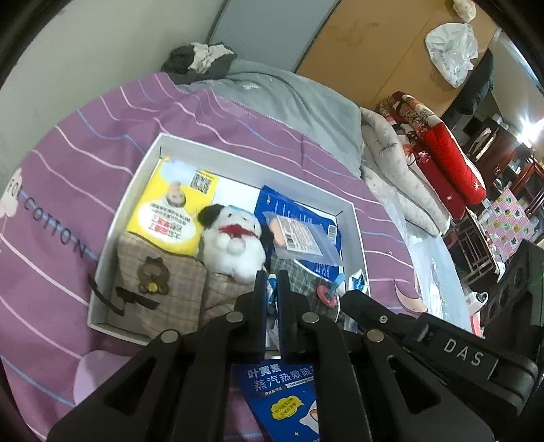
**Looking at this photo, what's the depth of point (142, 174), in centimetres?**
Estimated at 16.5 centimetres.

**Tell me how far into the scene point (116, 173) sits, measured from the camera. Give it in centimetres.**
About 15.9 centimetres from the camera.

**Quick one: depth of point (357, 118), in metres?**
Estimated at 0.673 metres.

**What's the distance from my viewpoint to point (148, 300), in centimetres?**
About 11.1 centimetres from the camera.

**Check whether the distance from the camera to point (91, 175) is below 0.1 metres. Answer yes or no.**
no

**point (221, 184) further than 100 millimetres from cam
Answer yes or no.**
yes

